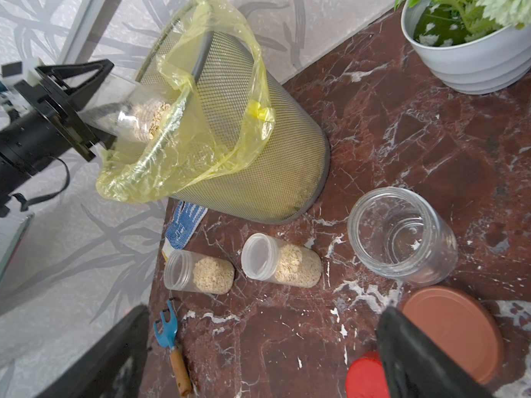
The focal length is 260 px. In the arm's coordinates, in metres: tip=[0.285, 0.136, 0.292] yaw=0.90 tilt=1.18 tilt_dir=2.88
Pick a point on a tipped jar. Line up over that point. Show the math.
Tipped jar: pixel (141, 113)
Spot straight below the gripper: (450, 332)
Gap right in the image ≈ -0.198 m
Gap up in the image ≈ 0.213 m
Image right, in the arm's axes = (cos(yaw), sin(yaw)) = (cos(0.90), sin(0.90)) = (0.622, 0.783)
Image up, in the arm's axes = (-sin(yaw), cos(yaw)) = (-0.783, 0.622)
Move = gap right · image right + gap up · image up = -0.198 · (0.622, 0.783) + 0.213 · (-0.783, 0.622) = (-0.290, -0.023) m
Goal = tip + move = (0.285, 0.136) + (-0.290, -0.023) = (-0.005, 0.113) m
Distance to move = √((-0.290)² + (-0.023)²) = 0.291 m
Lined up before moving (within 0.02 m)? 0.291 ≥ 0.02, so no
